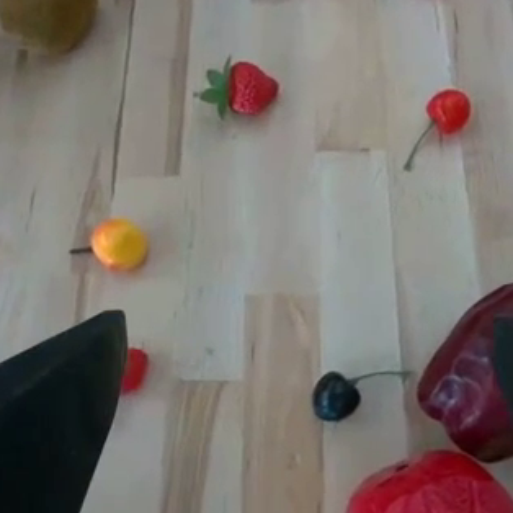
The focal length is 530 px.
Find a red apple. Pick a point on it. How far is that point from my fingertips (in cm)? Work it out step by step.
Where the fingertips would meet: at (311, 335), depth ≈ 11.0 cm
Red apple: at (438, 497), depth ≈ 21.2 cm
Ahead = object depth − fingertip depth = 21.2 − 11.0 = 10.2 cm
Right of the fingertips ≈ 6.1 cm
Down from the fingertips ≈ 8.3 cm
Total distance = √(ahead² + right² + down²) = √(10.2² + 6.1² + 8.3²) = 14.5 cm
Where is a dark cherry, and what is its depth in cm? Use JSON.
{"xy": [335, 397], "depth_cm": 26.8}
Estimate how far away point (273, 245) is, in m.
0.317
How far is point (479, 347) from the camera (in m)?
0.233
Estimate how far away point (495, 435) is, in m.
0.231
